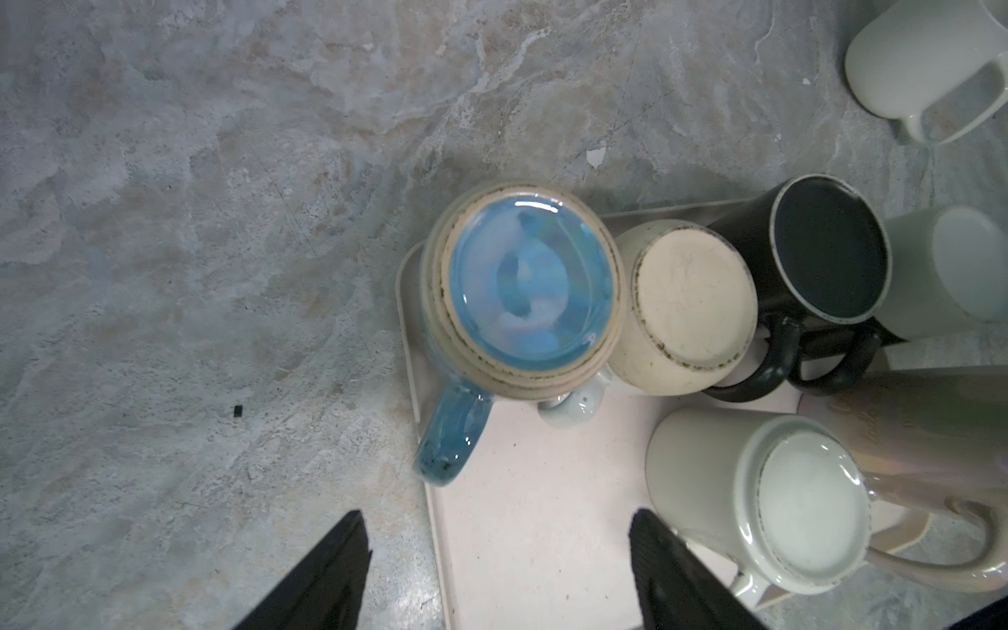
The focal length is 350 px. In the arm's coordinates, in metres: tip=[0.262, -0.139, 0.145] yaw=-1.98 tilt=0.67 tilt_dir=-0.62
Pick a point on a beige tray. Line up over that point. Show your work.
Beige tray: pixel (529, 519)
Spot straight below the gripper: (458, 452)
Error right in the picture ~ 0.046 m
Error up in the picture ~ -0.040 m
Picture right, in the arm's axes = (cos(yaw), sin(yaw)) = (cos(-1.98), sin(-1.98)) = (-0.398, -0.917)
Picture up, in the arm's axes = (-sin(yaw), cos(yaw)) = (0.917, -0.398)
Move = error right * picture right + error up * picture up = 0.046 * (-0.398, -0.917) + (-0.040) * (0.917, -0.398) = (-0.055, -0.026) m
Goal = tip + move = (0.262, -0.139) + (-0.055, -0.026) = (0.207, -0.165) m
Length of the move = sqrt((-0.055)**2 + (-0.026)**2) = 0.061 m
Lined up before moving (within 0.02 m)? 0.061 >= 0.02, so no
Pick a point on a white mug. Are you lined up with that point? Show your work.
White mug: pixel (754, 478)
Spot straight below the gripper: (458, 452)
Error right in the picture ~ 0.141 m
Error up in the picture ~ -0.005 m
Picture right, in the arm's axes = (cos(yaw), sin(yaw)) = (cos(-1.98), sin(-1.98)) = (-0.398, -0.917)
Picture up, in the arm's axes = (-sin(yaw), cos(yaw)) = (0.917, -0.398)
Move = error right * picture right + error up * picture up = 0.141 * (-0.398, -0.917) + (-0.005) * (0.917, -0.398) = (-0.061, -0.127) m
Goal = tip + move = (0.262, -0.139) + (-0.061, -0.127) = (0.201, -0.266) m
Length of the move = sqrt((-0.061)**2 + (-0.127)**2) = 0.141 m
Lined up (within 0.02 m)? 0.141 >= 0.02, so no
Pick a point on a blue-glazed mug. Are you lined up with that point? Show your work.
Blue-glazed mug: pixel (523, 283)
Spot straight below the gripper: (458, 452)
Error right in the picture ~ 0.016 m
Error up in the picture ~ 0.072 m
Picture right, in the arm's axes = (cos(yaw), sin(yaw)) = (cos(-1.98), sin(-1.98)) = (-0.398, -0.917)
Picture up, in the arm's axes = (-sin(yaw), cos(yaw)) = (0.917, -0.398)
Move = error right * picture right + error up * picture up = 0.016 * (-0.398, -0.917) + 0.072 * (0.917, -0.398) = (0.060, -0.043) m
Goal = tip + move = (0.262, -0.139) + (0.060, -0.043) = (0.322, -0.182) m
Length of the move = sqrt(0.060**2 + (-0.043)**2) = 0.074 m
Lined up (within 0.02 m)? 0.074 >= 0.02, so no
